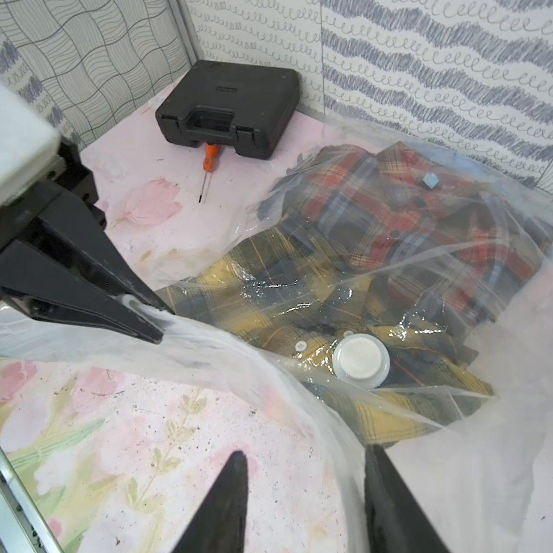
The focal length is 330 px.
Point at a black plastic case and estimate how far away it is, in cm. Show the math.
Pixel: (230, 104)
Edge pixels: (169, 95), (290, 116)
Apparent size = sqrt((290 - 169)**2 + (116 - 95)**2) = 123 px
Physical size ~ 23.7 cm
Depth = focal length * physical size / apparent size = 330 * 23.7 / 123 = 63.6 cm
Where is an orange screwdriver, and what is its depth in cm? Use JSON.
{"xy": [210, 147], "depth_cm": 61.6}
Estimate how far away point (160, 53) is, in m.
0.761
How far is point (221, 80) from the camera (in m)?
0.638
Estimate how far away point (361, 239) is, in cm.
44.5
